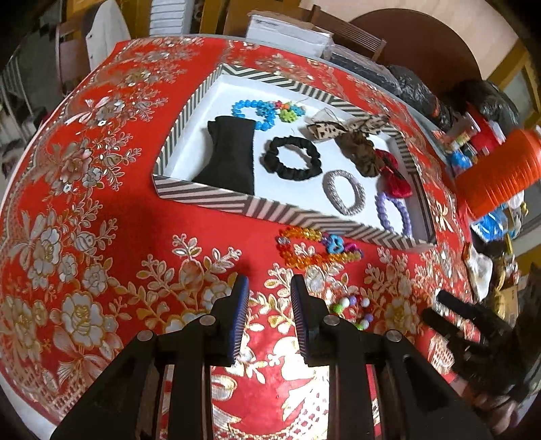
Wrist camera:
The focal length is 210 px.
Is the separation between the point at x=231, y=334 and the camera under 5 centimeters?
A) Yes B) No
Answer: B)
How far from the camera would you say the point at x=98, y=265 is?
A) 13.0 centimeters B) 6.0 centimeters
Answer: A)
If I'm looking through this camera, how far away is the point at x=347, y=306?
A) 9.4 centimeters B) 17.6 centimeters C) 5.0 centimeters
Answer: B)
